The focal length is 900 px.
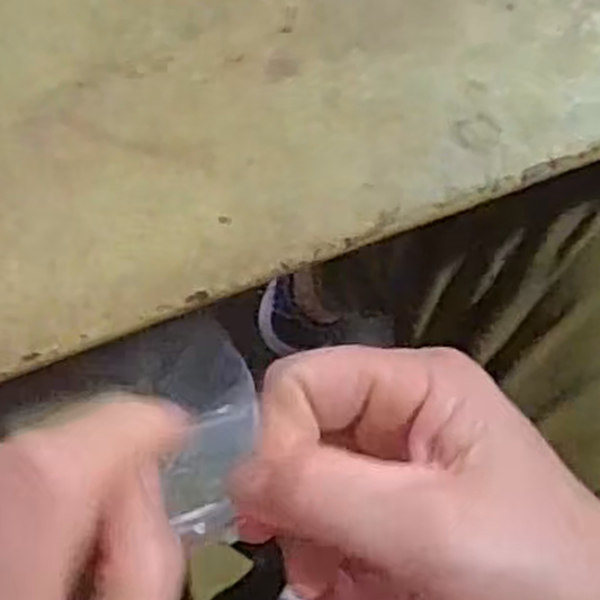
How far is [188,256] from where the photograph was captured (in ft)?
0.861

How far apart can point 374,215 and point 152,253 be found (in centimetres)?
6.6

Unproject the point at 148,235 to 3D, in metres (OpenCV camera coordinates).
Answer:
(-0.044, -0.019, 0.261)

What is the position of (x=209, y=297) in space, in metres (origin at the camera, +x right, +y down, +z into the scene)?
(-0.027, -0.001, 0.263)

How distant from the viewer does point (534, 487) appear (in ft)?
0.756

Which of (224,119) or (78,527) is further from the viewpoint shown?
(224,119)

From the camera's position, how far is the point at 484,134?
0.907 ft

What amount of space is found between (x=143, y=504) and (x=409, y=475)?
0.217 ft

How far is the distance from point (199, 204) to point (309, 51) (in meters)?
0.054

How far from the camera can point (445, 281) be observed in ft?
1.482

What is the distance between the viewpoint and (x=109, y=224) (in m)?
0.259

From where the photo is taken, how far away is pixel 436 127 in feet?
0.903

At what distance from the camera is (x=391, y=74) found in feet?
0.900

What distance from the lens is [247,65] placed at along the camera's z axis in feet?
0.872

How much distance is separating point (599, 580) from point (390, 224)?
0.367ft

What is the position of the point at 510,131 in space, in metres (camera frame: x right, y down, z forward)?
(0.060, -0.049, 0.277)

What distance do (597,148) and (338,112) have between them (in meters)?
0.076

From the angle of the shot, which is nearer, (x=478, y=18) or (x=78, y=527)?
(x=78, y=527)

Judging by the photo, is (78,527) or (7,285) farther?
(7,285)

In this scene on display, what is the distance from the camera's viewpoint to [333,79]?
270 millimetres

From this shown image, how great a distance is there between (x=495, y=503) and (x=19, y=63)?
17.8 cm
